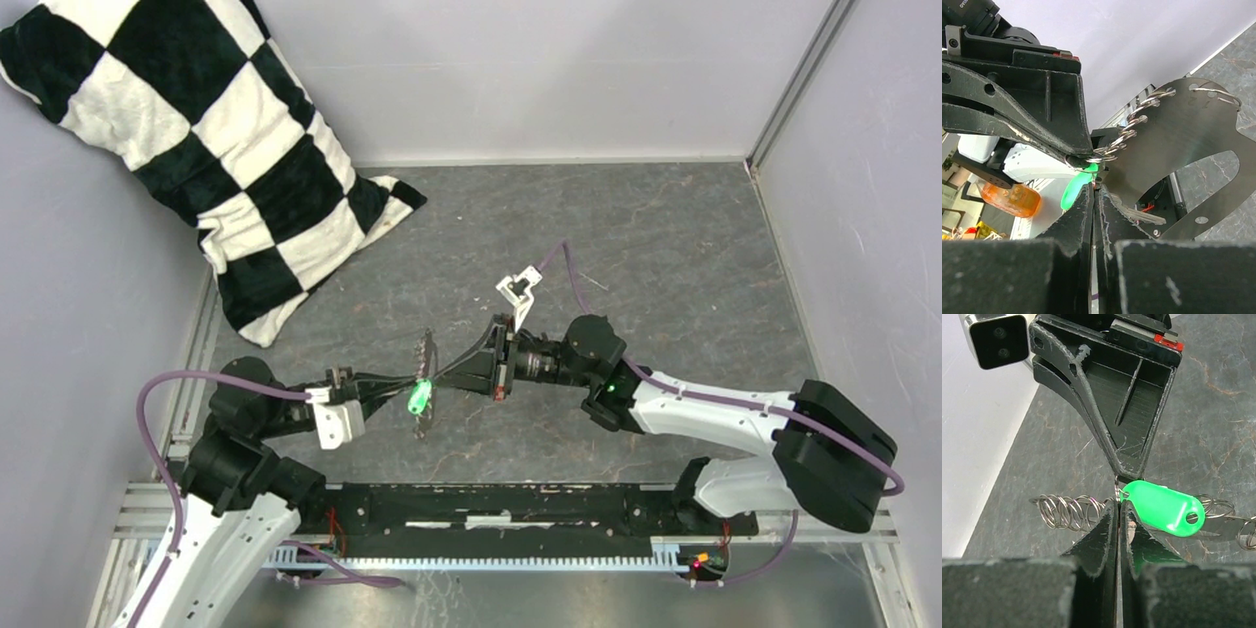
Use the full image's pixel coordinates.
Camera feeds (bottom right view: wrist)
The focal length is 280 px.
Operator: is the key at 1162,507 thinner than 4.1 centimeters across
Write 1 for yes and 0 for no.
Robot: 1
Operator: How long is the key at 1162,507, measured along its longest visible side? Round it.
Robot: 4 centimeters
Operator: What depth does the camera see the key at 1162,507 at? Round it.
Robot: 14 centimeters
